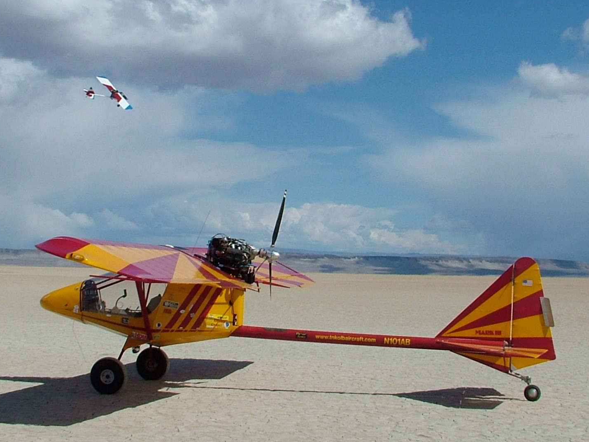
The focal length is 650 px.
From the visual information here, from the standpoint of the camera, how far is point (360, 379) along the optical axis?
14350 millimetres

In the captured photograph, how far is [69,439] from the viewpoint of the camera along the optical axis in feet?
31.9

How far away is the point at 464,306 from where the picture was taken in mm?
35053

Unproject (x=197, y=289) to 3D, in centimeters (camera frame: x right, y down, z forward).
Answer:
(-203, 143, 1343)

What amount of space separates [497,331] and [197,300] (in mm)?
6011

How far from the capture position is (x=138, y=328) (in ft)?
43.9

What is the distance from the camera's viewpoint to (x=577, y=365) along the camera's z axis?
16435 mm

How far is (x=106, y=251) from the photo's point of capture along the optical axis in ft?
39.1

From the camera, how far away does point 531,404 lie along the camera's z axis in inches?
484

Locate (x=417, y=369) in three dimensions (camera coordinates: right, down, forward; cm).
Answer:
(293, 355, 1553)

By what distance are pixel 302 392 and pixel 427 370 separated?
12.8 ft

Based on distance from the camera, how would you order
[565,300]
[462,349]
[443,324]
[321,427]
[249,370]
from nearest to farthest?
[321,427] < [462,349] < [249,370] < [443,324] < [565,300]

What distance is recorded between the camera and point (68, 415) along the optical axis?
1109 centimetres

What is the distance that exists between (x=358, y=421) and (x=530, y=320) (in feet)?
13.2

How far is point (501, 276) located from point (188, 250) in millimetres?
7214

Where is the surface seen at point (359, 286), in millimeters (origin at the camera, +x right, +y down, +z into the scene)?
(5828, 5886, 58609)

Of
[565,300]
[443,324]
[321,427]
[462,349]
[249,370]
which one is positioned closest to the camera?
[321,427]

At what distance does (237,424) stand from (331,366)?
5370mm

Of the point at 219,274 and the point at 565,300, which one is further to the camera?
the point at 565,300

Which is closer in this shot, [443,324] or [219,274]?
[219,274]

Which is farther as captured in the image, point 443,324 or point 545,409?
point 443,324

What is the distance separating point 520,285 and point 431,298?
29.8 m

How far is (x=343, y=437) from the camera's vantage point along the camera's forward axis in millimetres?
10031
